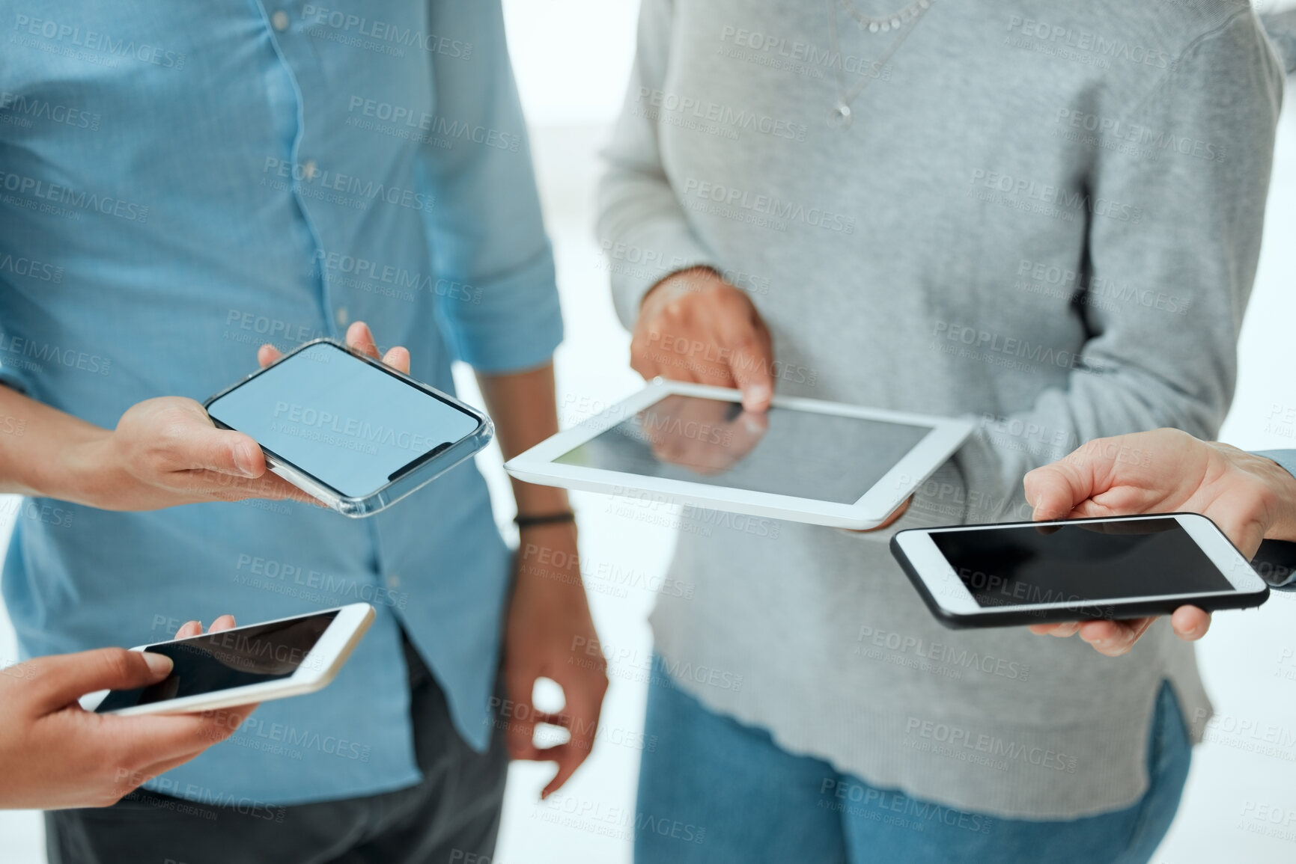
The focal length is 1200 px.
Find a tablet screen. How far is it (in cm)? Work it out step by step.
Location: (751, 449)
Edge pixels: (558, 456), (911, 449)
Size in pixels = sqrt((911 - 558)^2 + (456 - 449)^2) = 353 px
Real size ≈ 17.9 cm
Depth = focal length * real size / size in pixels = 1200 * 17.9 / 353 = 60.8 cm
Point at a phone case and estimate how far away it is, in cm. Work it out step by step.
Location: (1067, 612)
Edge pixels: (914, 586), (1264, 601)
Size in pixels = sqrt((1264 - 914)^2 + (601 - 586)^2) = 350 px
Real size ≈ 14.1 cm
Depth = focal length * real size / size in pixels = 1200 * 14.1 / 350 = 48.3 cm
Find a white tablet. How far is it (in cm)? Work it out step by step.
Location: (749, 456)
Edge pixels: (512, 460), (944, 460)
Size in pixels = 944 - 512 = 432 px
Real size ≈ 21.5 cm
Depth = focal length * real size / size in pixels = 1200 * 21.5 / 432 = 59.7 cm
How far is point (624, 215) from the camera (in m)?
0.728
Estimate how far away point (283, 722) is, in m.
0.649
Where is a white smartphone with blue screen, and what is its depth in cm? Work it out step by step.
Location: (349, 425)
Edge pixels: (209, 399), (481, 449)
Size in pixels = sqrt((481 - 209)^2 + (449 - 399)^2) = 277 px
Real size ≈ 12.7 cm
Depth = focal length * real size / size in pixels = 1200 * 12.7 / 277 = 55.0 cm
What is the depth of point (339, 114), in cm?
59.3
